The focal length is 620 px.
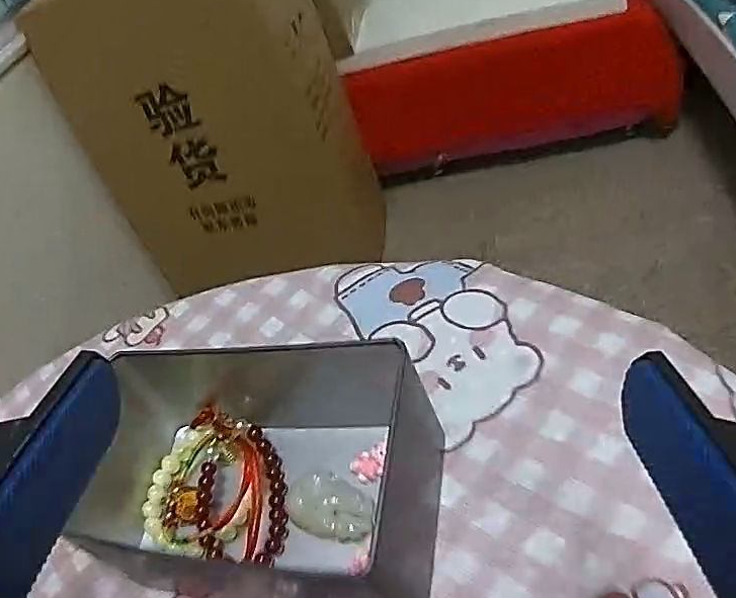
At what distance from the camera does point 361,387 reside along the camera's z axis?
26.1 centimetres

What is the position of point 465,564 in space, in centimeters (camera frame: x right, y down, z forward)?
(3.8, 10.8, 23.4)

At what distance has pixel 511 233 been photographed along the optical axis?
1357mm

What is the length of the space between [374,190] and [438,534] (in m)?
1.235

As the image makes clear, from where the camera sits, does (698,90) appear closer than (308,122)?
No

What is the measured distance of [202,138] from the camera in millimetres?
1060

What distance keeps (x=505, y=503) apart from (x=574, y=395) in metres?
0.057

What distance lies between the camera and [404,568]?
20.3cm

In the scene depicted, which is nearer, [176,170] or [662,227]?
[176,170]

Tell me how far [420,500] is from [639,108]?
134.9 cm

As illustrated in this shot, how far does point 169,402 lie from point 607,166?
133.3 cm

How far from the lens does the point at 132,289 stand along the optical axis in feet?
4.090

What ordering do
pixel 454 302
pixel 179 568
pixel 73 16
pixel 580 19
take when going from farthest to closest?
pixel 580 19 > pixel 73 16 > pixel 454 302 > pixel 179 568

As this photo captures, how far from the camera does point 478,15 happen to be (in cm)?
127.5

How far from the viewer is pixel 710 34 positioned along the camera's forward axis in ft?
3.223

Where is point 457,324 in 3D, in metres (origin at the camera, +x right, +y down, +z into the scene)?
(0.044, 0.013, 0.310)

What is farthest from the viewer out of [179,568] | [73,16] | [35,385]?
[73,16]

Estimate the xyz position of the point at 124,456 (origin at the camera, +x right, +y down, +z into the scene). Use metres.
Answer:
(-0.112, 0.078, 0.273)

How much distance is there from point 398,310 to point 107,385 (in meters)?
0.234

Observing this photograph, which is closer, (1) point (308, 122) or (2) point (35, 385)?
(2) point (35, 385)

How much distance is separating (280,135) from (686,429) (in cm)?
104.0

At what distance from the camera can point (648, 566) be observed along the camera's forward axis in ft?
0.678

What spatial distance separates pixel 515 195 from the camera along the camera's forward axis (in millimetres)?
1433
